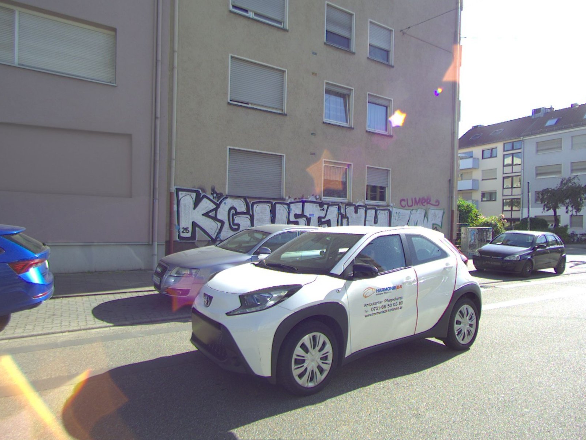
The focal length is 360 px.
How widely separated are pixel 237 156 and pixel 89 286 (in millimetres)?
5741

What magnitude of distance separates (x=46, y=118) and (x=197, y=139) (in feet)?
12.4

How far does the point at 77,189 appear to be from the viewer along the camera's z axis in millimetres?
8731

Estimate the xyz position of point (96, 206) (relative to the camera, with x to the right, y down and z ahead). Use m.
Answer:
(-5.06, -0.34, 9.05)

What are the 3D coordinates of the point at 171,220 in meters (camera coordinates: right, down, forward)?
(-3.48, 0.02, 10.11)

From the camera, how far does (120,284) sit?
24.8 ft

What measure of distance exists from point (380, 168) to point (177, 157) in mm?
8299

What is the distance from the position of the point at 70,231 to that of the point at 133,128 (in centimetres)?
305

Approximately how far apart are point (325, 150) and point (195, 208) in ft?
17.2

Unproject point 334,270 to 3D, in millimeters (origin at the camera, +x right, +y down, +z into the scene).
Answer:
(422, 496, 3718)

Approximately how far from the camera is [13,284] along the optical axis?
470cm

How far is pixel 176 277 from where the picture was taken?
6.04m

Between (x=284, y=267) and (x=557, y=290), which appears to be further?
(x=557, y=290)

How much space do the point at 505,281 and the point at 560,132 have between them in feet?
137

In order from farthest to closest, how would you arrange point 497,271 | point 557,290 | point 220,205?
point 497,271 → point 220,205 → point 557,290

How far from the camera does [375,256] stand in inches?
157

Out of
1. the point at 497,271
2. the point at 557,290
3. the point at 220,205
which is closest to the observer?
the point at 557,290

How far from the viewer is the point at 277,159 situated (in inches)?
479

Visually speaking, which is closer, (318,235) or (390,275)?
(390,275)

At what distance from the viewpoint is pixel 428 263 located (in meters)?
4.39

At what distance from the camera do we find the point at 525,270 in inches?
478

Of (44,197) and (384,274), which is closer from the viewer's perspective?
(384,274)

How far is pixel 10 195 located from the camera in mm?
8055
